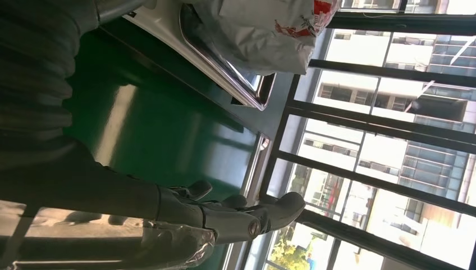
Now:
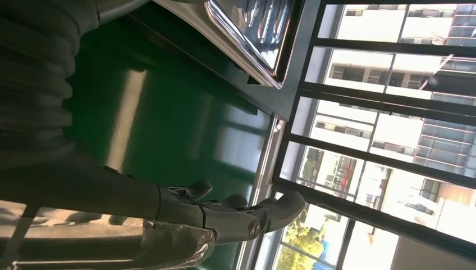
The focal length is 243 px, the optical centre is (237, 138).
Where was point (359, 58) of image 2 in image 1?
[347, 79]
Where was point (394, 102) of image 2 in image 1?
[379, 123]
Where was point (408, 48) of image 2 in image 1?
[393, 73]
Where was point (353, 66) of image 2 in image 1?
[341, 86]
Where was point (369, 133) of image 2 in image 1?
[355, 151]
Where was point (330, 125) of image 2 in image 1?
[319, 142]
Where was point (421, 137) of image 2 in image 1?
[405, 158]
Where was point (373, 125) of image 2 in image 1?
[359, 145]
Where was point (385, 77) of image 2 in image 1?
[371, 98]
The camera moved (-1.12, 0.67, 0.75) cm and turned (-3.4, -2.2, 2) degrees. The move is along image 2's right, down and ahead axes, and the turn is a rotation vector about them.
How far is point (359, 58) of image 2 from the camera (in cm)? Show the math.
Match in image 1: (347, 79)
Lens distortion: small
With the camera's turn undone = (347, 79) rotated by (3.4, 2.2, -2) degrees = (358, 58)
Shift in x = 358 - 359 = -1 px, too small to triangulate
Depth by eye ≈ 228.6 cm
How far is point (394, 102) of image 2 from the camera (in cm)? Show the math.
Match in image 1: (379, 123)
Lens distortion: small
With the camera's turn undone = (379, 123) rotated by (3.4, 2.2, -2) degrees = (392, 103)
Shift in x = 392 - 394 = -2 px, too small to triangulate
Depth by eye ≈ 210.4 cm
